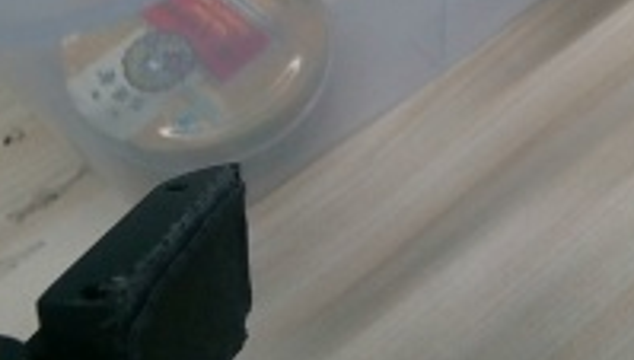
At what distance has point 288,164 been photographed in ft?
0.66

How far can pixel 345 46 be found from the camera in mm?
214

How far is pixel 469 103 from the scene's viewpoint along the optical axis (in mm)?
199

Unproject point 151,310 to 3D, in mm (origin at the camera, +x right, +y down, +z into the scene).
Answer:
(-16, 13, 72)

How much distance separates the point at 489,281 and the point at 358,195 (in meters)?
0.04

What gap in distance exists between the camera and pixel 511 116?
19.5 cm

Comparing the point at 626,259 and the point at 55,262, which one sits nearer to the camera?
the point at 626,259

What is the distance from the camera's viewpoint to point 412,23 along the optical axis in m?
0.21

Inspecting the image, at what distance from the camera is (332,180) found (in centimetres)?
19.6

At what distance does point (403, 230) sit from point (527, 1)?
0.09m

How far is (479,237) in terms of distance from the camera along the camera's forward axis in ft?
0.60

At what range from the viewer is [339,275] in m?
0.18

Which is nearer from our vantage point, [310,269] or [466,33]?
[310,269]

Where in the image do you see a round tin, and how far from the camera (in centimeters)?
(199, 68), 18.6 centimeters

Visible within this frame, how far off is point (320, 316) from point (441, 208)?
0.04 metres

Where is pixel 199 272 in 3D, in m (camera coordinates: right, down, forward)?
(-0.013, 0.011, 0.083)

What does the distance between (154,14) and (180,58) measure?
0.056 ft

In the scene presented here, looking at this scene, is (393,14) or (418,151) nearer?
(418,151)
